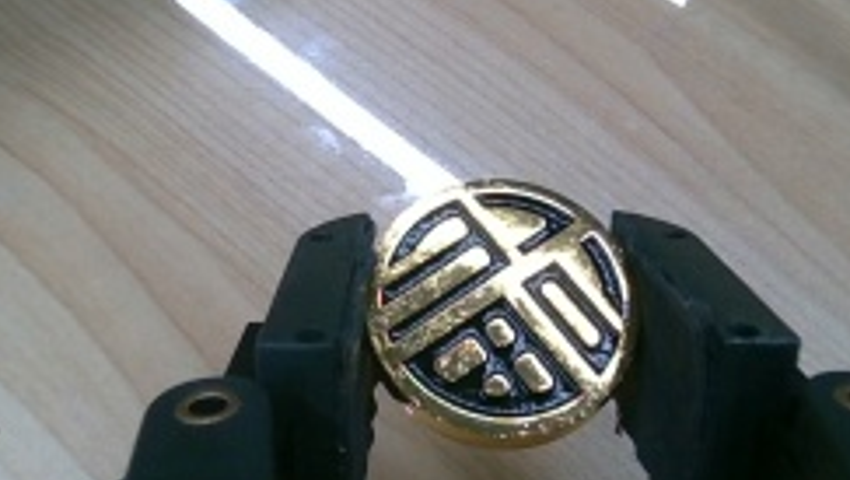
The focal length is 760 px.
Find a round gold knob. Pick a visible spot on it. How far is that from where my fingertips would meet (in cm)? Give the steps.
Where the fingertips would meet: at (485, 264), depth ≈ 11.2 cm
Round gold knob: at (501, 292), depth ≈ 9.3 cm
Forward = object depth - fingertip depth = 9.3 - 11.2 = -1.9 cm
Right of the fingertips ≈ 0.1 cm
Down from the fingertips ≈ 0.2 cm
Straight-line distance = sqrt(forward^2 + right^2 + down^2) = sqrt((-1.9)^2 + 0.1^2 + 0.2^2) = 1.9 cm
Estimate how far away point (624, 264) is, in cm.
9.4
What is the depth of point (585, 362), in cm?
8.9
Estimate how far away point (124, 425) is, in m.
0.13
